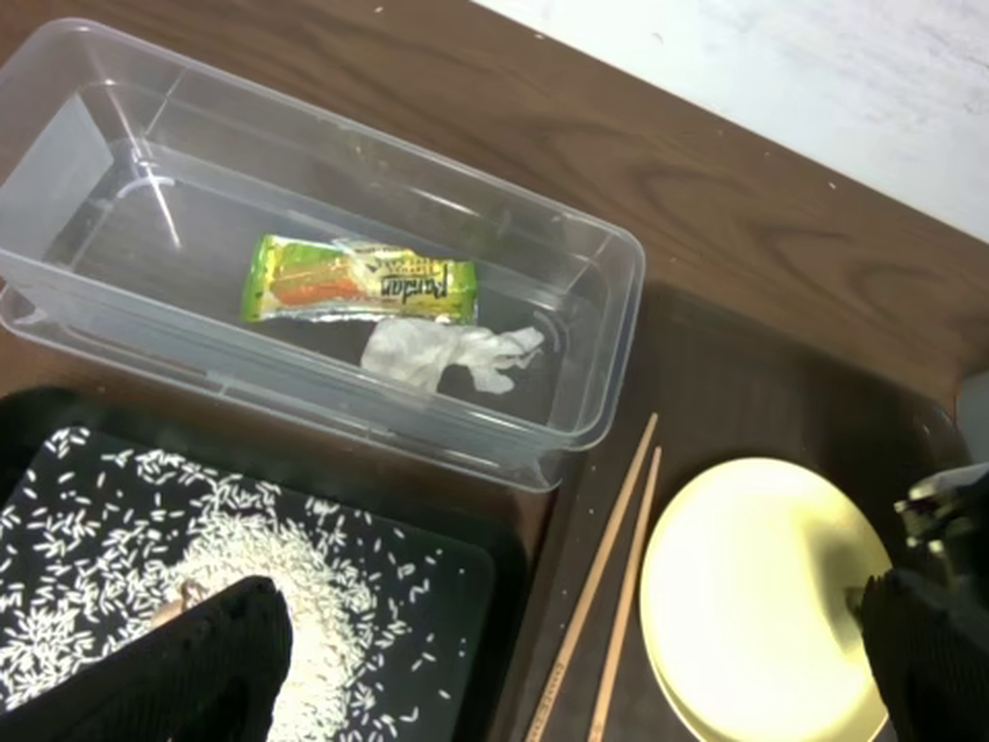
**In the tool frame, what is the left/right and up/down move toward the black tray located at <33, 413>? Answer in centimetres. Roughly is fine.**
Move the gripper 28 centimetres left and 10 centimetres down.

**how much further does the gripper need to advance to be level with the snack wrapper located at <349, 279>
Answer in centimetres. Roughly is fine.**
Approximately 32 centimetres.

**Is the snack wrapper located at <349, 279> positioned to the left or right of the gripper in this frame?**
Hmm, left.

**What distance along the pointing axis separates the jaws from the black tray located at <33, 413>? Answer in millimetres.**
Roughly 228 millimetres ahead of the tips.

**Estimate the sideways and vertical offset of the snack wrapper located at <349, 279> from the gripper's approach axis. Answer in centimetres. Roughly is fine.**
You'd move 14 centimetres left and 6 centimetres down.

